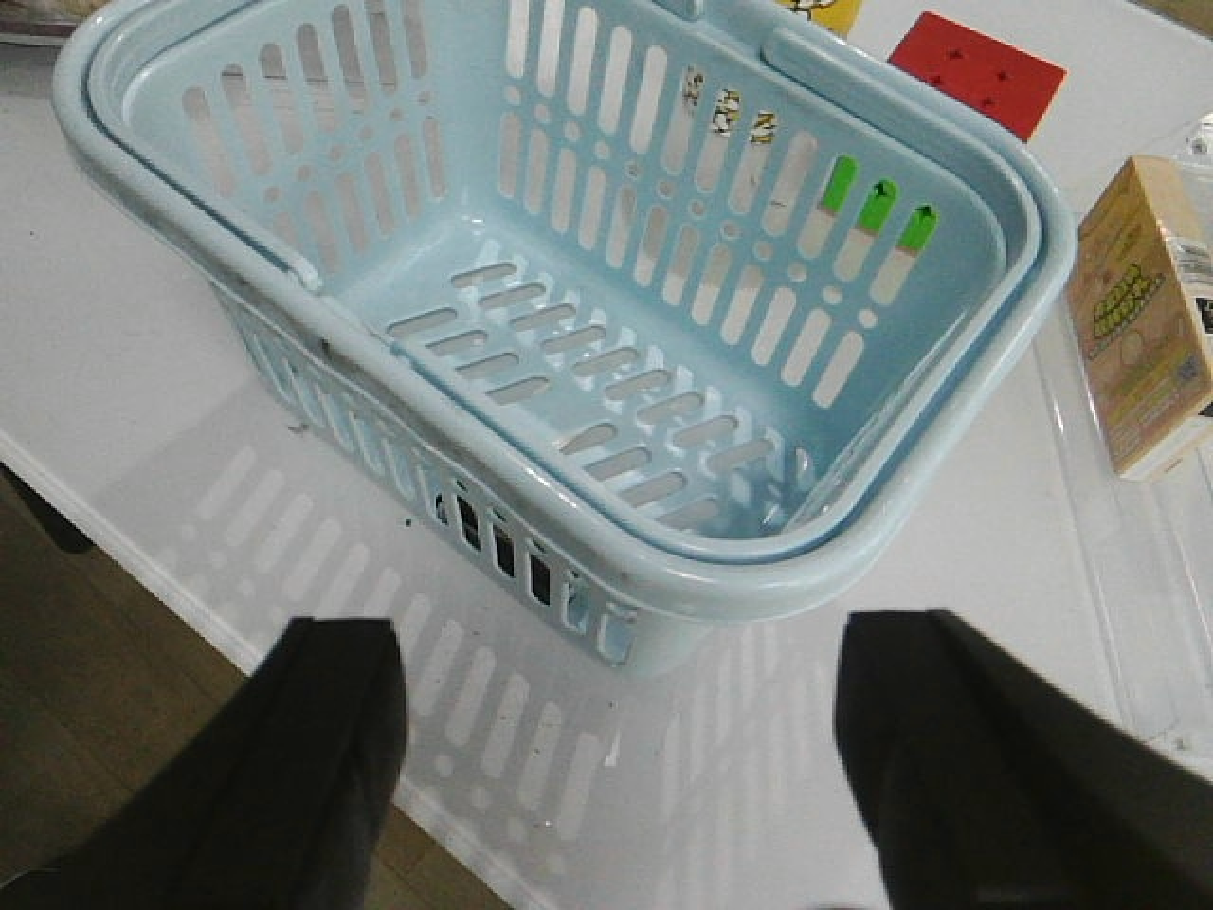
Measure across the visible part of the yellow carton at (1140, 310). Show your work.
True size ≈ 17.2 cm
Endpoints: (1140, 156), (1140, 476)
Size in pixels = 476 − 156 = 320 px
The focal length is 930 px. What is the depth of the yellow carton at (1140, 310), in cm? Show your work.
Distance from the camera = focal length × true size ÷ size in pixels = 930 × 17.2 ÷ 320 = 50.0 cm
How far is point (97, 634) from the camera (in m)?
1.171
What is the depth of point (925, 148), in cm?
35.2
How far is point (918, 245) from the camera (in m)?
0.386
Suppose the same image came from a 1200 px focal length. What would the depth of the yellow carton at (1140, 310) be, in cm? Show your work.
Distance from the camera = focal length × true size ÷ size in pixels = 1200 × 17.2 ÷ 320 = 64.5 cm
